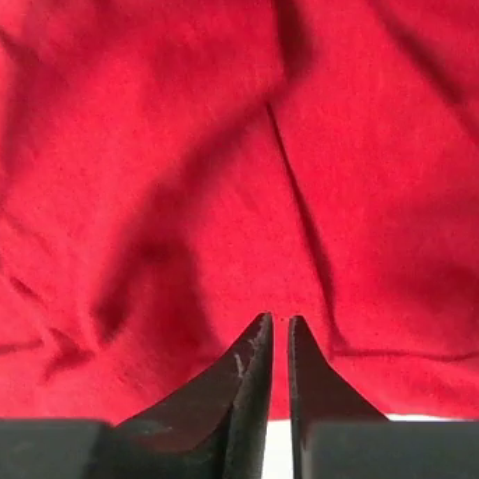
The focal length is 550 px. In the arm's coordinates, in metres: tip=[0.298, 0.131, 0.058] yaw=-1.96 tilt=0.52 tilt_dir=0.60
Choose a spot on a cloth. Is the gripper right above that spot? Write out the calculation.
Cloth: at (129, 140)
Going straight down, the gripper lands at: (328, 264)
Offset right in the picture ≈ -0.065 m
Offset up in the picture ≈ 0.033 m
Picture right, in the arm's axes = (cos(yaw), sin(yaw)) = (cos(-1.96), sin(-1.96)) = (-0.379, -0.925)
Picture up, in the arm's axes = (-sin(yaw), cos(yaw)) = (0.925, -0.379)
Move = offset right * picture right + offset up * picture up = -0.065 * (-0.379, -0.925) + 0.033 * (0.925, -0.379) = (0.055, 0.048) m
Target = tip + move = (0.298, 0.131) + (0.055, 0.048) = (0.353, 0.179) m
Distance to move = sqrt(0.055^2 + 0.048^2) = 0.073 m
Lined up (within 0.02 m)? 0.073 >= 0.02, so no
